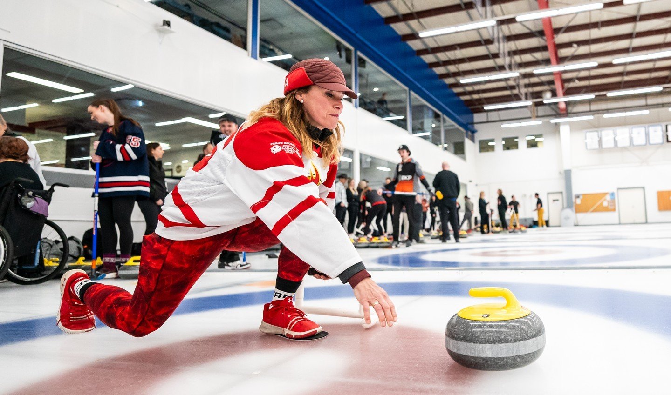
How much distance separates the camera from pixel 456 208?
861 cm

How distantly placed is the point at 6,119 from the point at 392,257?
4.47m

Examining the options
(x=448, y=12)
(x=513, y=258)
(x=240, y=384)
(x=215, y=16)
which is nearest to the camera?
(x=240, y=384)

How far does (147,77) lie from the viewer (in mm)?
6078

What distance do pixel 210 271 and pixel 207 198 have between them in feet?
9.84

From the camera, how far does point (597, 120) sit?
2195 cm

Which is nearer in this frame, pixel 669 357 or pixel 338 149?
pixel 669 357

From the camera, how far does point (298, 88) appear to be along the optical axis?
4.79 feet

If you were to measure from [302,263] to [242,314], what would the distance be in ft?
1.74

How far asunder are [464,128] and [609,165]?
6.99 m

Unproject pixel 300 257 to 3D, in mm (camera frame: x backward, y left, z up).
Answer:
(-1129, 89, -150)

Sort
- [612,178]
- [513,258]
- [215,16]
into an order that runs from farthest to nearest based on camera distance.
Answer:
[612,178], [215,16], [513,258]

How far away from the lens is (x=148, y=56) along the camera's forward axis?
6129mm

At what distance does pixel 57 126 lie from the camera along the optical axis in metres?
5.30

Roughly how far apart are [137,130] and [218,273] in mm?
1414

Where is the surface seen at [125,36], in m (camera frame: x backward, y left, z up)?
(-5.82, 2.73, 2.09)

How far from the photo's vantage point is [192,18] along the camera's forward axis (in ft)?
23.0

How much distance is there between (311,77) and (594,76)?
20.9 m

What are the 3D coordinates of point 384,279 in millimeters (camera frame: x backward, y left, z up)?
(-3129, -340, -576)

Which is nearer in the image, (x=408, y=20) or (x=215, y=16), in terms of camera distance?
(x=215, y=16)

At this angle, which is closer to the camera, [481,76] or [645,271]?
[645,271]

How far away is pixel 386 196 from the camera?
9.91 metres

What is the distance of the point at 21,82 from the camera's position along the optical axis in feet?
15.8
